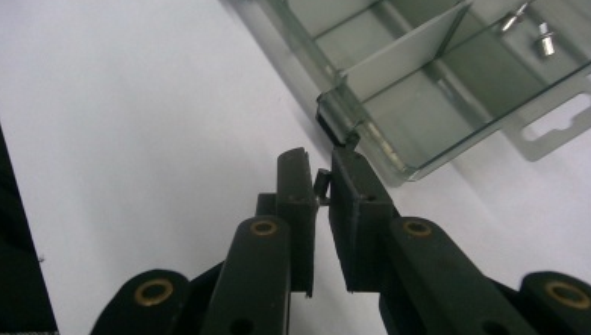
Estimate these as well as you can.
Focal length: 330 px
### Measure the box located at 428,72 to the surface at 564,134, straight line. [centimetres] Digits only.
6.9

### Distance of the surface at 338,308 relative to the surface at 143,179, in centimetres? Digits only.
12.1

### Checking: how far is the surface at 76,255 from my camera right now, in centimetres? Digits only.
17.0

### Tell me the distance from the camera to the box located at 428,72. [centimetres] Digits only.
17.6

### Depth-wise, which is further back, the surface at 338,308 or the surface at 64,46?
surface at 64,46

